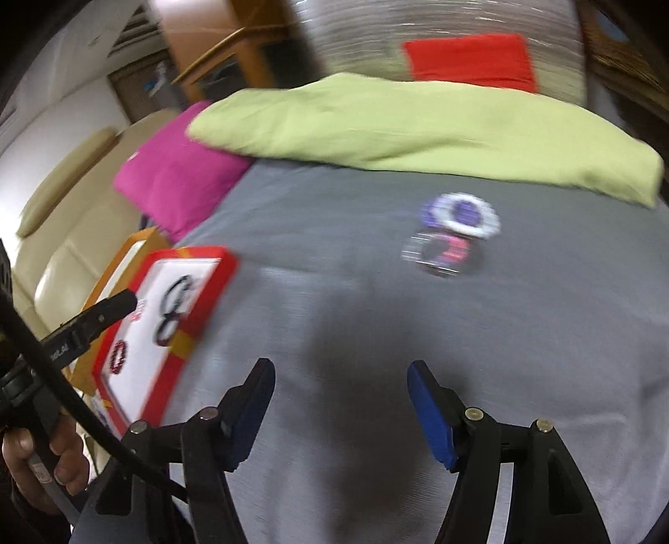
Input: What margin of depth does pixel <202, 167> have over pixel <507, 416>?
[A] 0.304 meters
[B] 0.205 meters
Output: [A]
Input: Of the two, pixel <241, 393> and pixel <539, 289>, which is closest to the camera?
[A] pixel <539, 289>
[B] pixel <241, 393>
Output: [B]
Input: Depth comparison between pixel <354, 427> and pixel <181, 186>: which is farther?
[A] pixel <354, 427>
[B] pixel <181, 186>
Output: [B]
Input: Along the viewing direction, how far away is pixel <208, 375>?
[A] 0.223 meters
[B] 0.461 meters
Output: [A]
